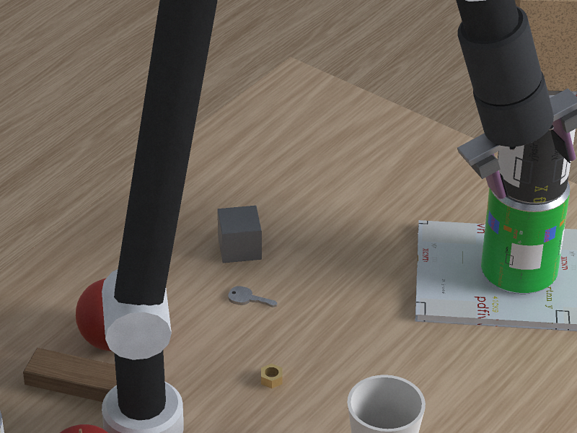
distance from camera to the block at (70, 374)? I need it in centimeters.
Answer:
around 154 centimeters
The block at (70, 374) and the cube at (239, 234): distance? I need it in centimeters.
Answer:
around 23 centimeters
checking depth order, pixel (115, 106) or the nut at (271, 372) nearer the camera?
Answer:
the nut at (271, 372)
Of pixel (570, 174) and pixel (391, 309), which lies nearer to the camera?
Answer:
pixel (391, 309)
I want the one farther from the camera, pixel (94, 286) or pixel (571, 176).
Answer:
pixel (571, 176)
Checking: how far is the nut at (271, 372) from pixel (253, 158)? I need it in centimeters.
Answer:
around 32 centimeters
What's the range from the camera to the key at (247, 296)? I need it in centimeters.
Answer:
around 165 centimeters
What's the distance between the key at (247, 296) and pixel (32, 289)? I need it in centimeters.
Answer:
around 21 centimeters
